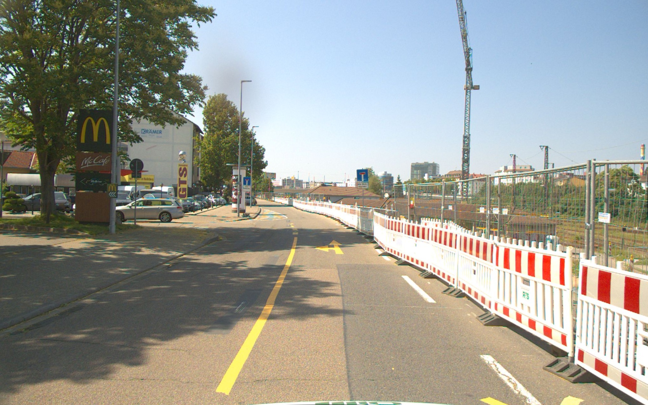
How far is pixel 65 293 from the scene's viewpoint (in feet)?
29.0

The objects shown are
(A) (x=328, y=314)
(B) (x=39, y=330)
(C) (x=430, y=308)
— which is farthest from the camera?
(C) (x=430, y=308)

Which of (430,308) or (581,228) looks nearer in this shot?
(581,228)

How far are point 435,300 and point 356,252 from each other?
26.0ft

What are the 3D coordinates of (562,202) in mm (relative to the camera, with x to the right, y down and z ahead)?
(2838, 42, 6646)

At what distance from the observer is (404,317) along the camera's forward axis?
24.2 ft

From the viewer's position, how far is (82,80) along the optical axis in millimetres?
22026

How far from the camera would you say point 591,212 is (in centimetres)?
581

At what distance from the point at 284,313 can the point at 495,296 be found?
2.85 metres

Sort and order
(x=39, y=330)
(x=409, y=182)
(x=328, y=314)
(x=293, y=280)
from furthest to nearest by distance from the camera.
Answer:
(x=409, y=182), (x=293, y=280), (x=328, y=314), (x=39, y=330)

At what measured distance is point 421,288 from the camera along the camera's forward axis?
32.3 ft

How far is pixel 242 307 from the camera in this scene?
7841 millimetres

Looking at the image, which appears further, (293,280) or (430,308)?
(293,280)

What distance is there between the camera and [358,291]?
30.5 ft

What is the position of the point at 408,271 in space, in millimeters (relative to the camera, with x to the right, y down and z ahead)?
(1777, 1548, 12226)

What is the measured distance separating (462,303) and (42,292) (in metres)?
6.75

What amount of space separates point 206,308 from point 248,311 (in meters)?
0.67

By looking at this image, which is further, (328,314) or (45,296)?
(45,296)

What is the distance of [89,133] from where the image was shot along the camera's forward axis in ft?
69.4

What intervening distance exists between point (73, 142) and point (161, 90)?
13.1 ft

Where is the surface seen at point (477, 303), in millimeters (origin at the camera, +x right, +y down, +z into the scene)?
(2290, 1546, 8438)

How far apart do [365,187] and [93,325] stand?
2169cm

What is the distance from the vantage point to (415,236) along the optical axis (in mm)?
12738
